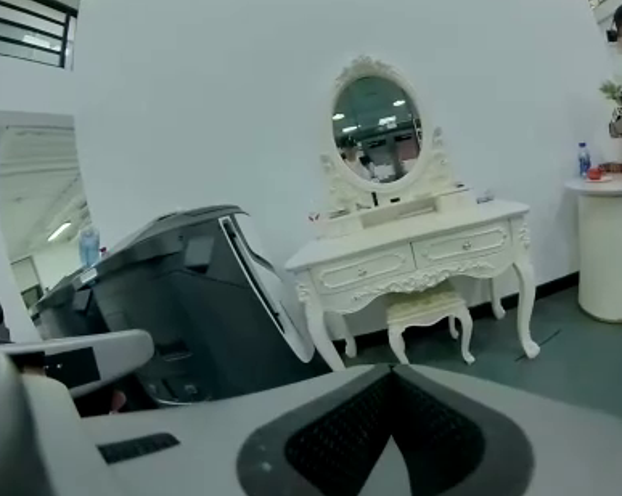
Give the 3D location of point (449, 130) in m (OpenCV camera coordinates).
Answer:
(0.647, -0.596, 0.994)

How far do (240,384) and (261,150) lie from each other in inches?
41.42

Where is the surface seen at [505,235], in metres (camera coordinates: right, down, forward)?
(0.698, -0.050, 0.696)

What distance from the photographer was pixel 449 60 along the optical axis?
899 millimetres

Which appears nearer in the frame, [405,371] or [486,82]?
[405,371]

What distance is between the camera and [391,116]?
1089 mm

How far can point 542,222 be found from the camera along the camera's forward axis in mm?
958

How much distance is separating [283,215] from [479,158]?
1.061 meters

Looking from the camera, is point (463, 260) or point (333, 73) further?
point (333, 73)

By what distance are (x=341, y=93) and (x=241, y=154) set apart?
0.595 metres

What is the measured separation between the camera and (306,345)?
45.82 inches

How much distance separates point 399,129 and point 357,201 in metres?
0.429

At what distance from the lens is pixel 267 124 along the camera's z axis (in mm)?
1207

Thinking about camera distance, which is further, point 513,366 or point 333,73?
point 333,73

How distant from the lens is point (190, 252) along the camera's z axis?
74.6 centimetres

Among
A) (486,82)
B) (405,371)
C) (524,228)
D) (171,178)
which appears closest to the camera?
(405,371)

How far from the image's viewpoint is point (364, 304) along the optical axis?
0.906 m

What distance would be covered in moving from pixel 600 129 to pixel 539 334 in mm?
1331

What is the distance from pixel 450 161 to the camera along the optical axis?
1.029 m

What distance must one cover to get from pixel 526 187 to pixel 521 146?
0.736ft

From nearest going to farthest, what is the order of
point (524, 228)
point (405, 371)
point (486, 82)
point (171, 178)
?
point (405, 371) → point (524, 228) → point (486, 82) → point (171, 178)

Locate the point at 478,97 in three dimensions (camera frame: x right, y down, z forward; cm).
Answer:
(78.2, -78.4, 90.5)

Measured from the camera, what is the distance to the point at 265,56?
1124 mm
